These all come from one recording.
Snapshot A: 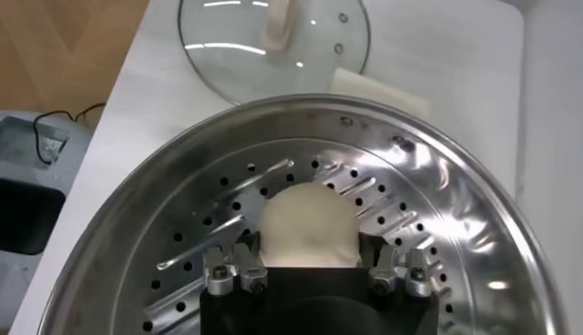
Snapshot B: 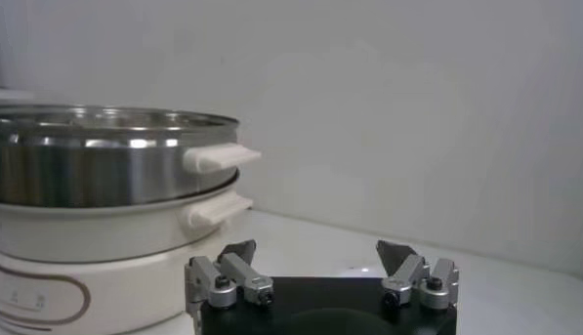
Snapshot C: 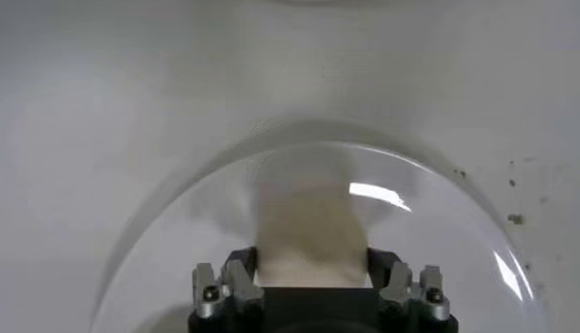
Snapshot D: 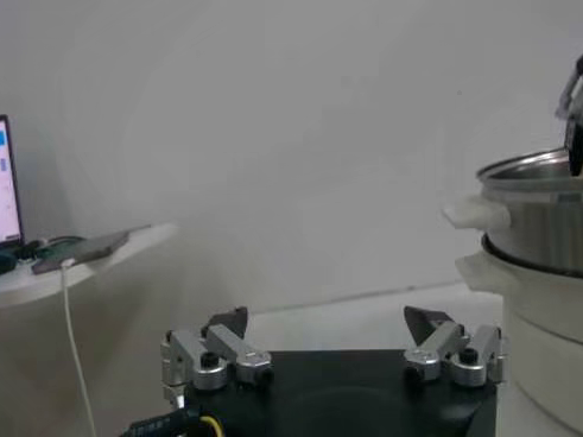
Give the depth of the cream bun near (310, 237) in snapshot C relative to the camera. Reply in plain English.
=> The cream bun near (310, 237) in snapshot C is at a depth of 249 millimetres.
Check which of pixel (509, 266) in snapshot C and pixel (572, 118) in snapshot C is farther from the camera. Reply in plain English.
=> Of pixel (509, 266) in snapshot C and pixel (572, 118) in snapshot C, the more distant from the viewpoint is pixel (572, 118) in snapshot C.
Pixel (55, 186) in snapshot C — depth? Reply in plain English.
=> Pixel (55, 186) in snapshot C sits 252 millimetres from the camera.
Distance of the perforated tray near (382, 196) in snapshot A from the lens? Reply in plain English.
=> By my estimate, the perforated tray near (382, 196) in snapshot A is 260 millimetres from the camera.
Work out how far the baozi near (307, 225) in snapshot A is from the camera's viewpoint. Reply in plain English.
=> From where the picture was taken, the baozi near (307, 225) in snapshot A is about 228 millimetres away.
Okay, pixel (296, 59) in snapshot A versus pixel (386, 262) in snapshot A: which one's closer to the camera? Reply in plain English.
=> Checking pixel (296, 59) in snapshot A against pixel (386, 262) in snapshot A, the one with less depth is pixel (386, 262) in snapshot A.
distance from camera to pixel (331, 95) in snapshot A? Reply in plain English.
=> From where the picture was taken, pixel (331, 95) in snapshot A is about 197 millimetres away.
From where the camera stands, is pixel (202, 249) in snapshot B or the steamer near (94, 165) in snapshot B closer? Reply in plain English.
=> Of pixel (202, 249) in snapshot B and the steamer near (94, 165) in snapshot B, nearest the camera position is the steamer near (94, 165) in snapshot B.
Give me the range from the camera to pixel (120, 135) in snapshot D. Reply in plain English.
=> The depth at pixel (120, 135) in snapshot D is 758 millimetres.
